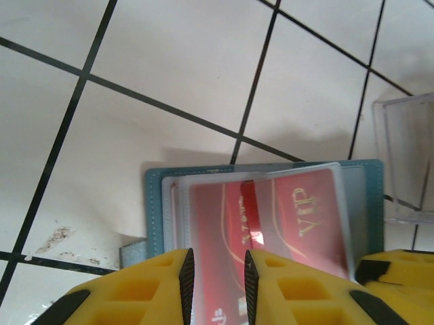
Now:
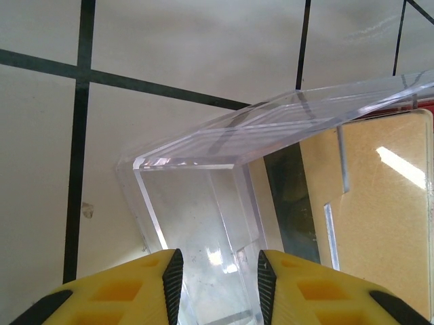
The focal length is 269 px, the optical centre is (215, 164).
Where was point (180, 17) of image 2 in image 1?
[397, 55]
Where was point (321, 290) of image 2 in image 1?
on the gripper
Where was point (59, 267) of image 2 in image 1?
[351, 135]
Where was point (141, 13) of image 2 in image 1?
[386, 52]
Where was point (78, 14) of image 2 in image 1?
[370, 49]
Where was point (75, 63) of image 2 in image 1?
[367, 64]
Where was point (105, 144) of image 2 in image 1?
[370, 95]
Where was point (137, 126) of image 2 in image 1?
[380, 92]
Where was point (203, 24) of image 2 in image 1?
[404, 60]
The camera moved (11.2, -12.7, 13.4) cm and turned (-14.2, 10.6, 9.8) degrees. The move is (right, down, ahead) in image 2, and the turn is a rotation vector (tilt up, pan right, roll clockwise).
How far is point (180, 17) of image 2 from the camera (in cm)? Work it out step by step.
Match in image 1: (397, 55)
Lens distortion: small
Without the rotation = (397, 55) rotated by (14.2, -10.6, -9.8) degrees = (326, -45)
Shift in x = 326 - 180 = 146 px
Pixels from centre = 326 - 215 = 111 px
Depth = (focal length * move right - pixels from centre * move ahead) / shift = (269 * 11.2 - 111 * 13.4) / 146 = (3012.8 - 1487.4) / 146 = 1525.4 / 146 = 10.4 cm
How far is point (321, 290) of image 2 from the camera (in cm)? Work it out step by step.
Match in image 1: it moves with the camera, so can't triangulate
Depth by eye ~ 7.0 cm
